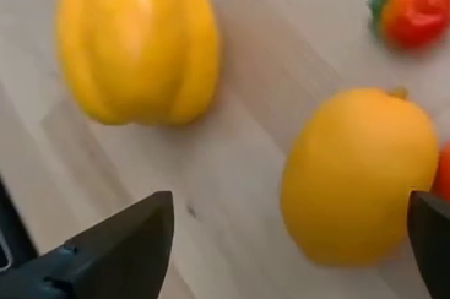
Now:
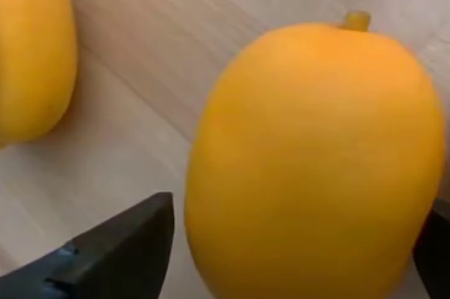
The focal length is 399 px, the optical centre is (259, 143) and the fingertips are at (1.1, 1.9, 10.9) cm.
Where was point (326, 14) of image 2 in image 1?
[383, 79]
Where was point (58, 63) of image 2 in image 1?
[214, 82]
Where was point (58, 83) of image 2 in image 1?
[206, 94]
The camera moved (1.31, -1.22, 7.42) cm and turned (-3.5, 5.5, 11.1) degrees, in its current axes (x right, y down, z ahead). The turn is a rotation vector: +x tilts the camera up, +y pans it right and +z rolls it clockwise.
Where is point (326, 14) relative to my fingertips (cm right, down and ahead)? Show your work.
Same point in image 1: (383, 79)
Lens distortion: small
Without the rotation = (383, 79) rotated by (3.5, -5.5, -11.1) degrees = (327, 37)
Shift in y = 37 - 14 = 23 px
Pixels from centre = 37 - 143 = -106 px
Depth = (focal length * move down - pixels from centre * move ahead) / shift = (399 * (-1.22) - (-106) * 7.42) / 23 = (-486.78 - (-786.52)) / 23 = 299.74 / 23 = 13.0 cm
Right of the camera = (x - centre x) * depth / focal length = (326 - 259) * 13.0 / 399 = 2.2 cm
Down from the camera = (y - centre y) * depth / focal length = (14 - 143) * 13.0 / 399 = -4.2 cm
From the fingertips = (right, down, depth) - fingertips = (2.2, -4.2, 13.0) - (1.1, 1.9, 10.9) = (1.1, -6.1, 2.1) cm
Would the fingertips close on that exact spot? no
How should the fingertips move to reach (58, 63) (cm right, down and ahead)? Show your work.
Same point in image 1: (214, 82)
Lens distortion: small
Without the rotation = (214, 82) rotated by (3.5, -5.5, -11.1) degrees = (160, 70)
Shift in x = 160 - 58 = 102 px
Pixels from centre = 160 - 259 = -99 px
Depth = (focal length * move right - pixels from centre * move ahead) / shift = (399 * 1.31 - (-99) * 7.42) / 102 = (522.69 - (-734.58)) / 102 = 1257.27 / 102 = 12.3 cm
Right of the camera = (x - centre x) * depth / focal length = (58 - 259) * 12.3 / 399 = -6.2 cm
Down from the camera = (y - centre y) * depth / focal length = (63 - 143) * 12.3 / 399 = -2.5 cm
From the fingertips = (right, down, depth) - fingertips = (-6.2, -2.5, 12.3) - (1.1, 1.9, 10.9) = (-7.3, -4.4, 1.4) cm
Would the fingertips close on that exact spot? no
